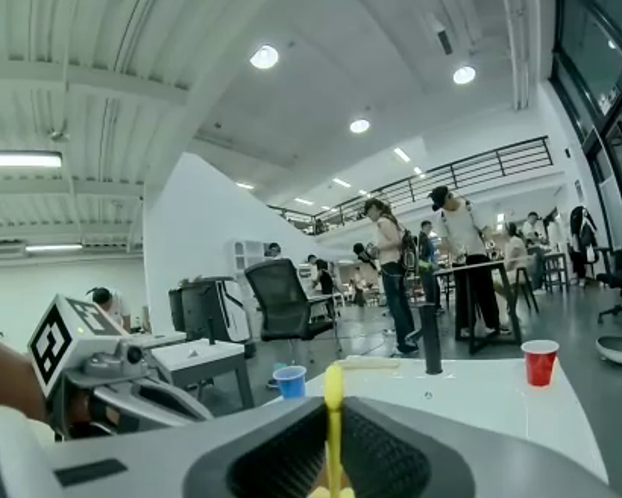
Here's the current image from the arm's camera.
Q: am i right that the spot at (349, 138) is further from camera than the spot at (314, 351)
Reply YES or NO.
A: YES
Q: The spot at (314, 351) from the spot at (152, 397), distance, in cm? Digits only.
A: 263
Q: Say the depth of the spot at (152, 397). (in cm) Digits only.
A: 18
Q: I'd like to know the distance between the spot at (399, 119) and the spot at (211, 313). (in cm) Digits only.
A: 671
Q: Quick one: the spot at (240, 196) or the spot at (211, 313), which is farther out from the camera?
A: spot at (240, 196)
